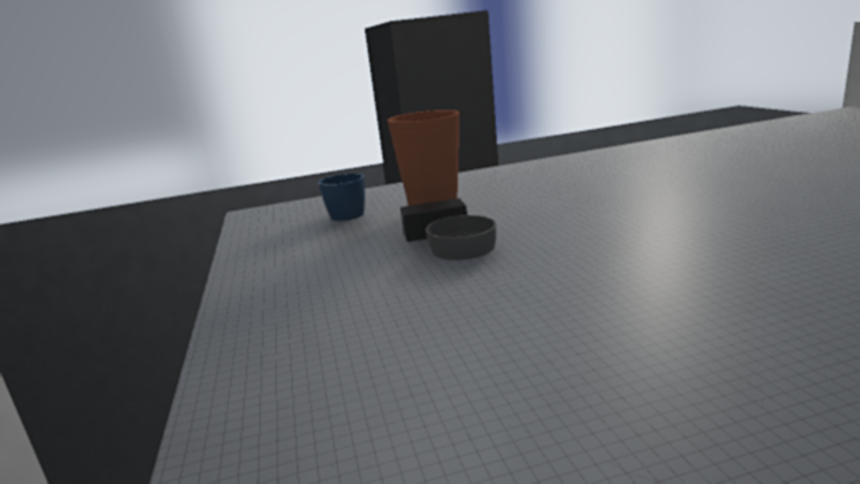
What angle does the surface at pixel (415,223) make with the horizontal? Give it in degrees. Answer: 90
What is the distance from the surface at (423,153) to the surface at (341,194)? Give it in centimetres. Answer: 10
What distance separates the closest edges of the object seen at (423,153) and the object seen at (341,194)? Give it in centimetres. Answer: 4
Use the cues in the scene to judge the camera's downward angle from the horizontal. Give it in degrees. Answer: 20
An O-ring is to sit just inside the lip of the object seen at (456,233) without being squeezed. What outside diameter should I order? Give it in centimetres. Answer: 6
